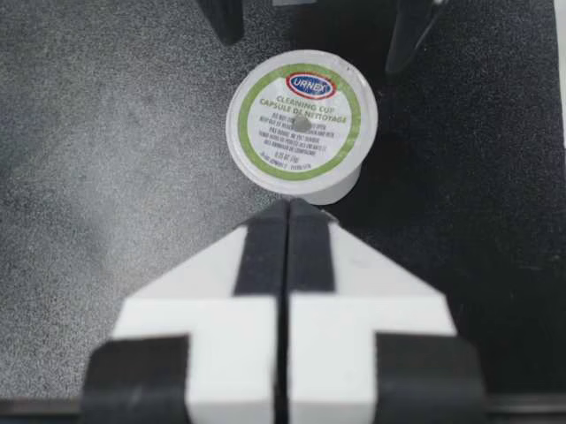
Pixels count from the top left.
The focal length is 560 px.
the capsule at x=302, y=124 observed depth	17.5 centimeters.
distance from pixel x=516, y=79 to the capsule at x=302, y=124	8.9 centimeters.
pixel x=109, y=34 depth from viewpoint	24.0 centimeters.
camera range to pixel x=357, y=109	17.3 centimeters.
